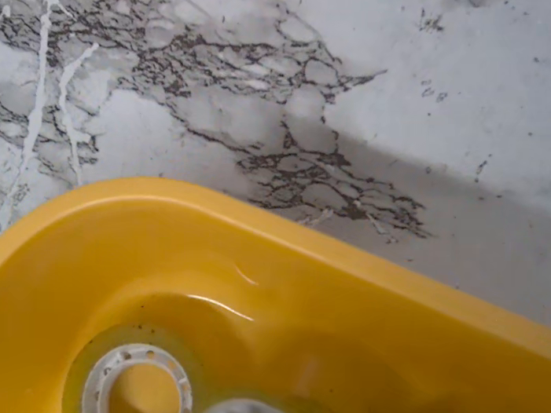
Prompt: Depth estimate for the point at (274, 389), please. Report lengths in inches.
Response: 6.7 inches or so.

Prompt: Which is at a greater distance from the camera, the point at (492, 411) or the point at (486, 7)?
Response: The point at (486, 7) is further.

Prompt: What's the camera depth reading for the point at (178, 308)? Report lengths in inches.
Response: 6.9 inches, roughly.

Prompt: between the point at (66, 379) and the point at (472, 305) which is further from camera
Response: That's the point at (66, 379).

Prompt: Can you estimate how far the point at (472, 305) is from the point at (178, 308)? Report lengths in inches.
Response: Roughly 3.8 inches in a straight line.

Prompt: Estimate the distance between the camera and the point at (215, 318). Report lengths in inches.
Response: Depth: 6.9 inches.

